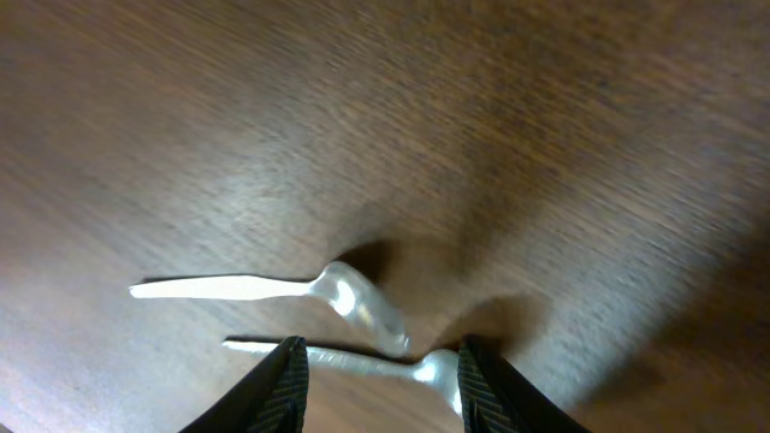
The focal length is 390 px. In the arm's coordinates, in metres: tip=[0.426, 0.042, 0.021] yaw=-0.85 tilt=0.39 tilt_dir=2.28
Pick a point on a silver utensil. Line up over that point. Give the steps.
Silver utensil: pixel (341, 286)
Where the gripper would land: (414, 298)
Gap right in the image ≈ -0.024 m
Gap up in the image ≈ -0.003 m
Image right, in the arm's axes = (cos(yaw), sin(yaw)) = (cos(-0.85), sin(-0.85)) = (0.660, -0.751)
Image up, in the arm's axes = (-sin(yaw), cos(yaw)) = (0.751, 0.660)
Move = gap right × image right + gap up × image up = -0.024 × (0.660, -0.751) + (-0.003) × (0.751, 0.660) = (-0.018, 0.016) m
Target = tip + move = (0.426, 0.042) + (-0.018, 0.016) = (0.408, 0.058) m
Distance to move = √((-0.018)² + 0.016²) = 0.024 m
Lined up to begin with (within 0.02 m)? 0.024 ≥ 0.02, so no
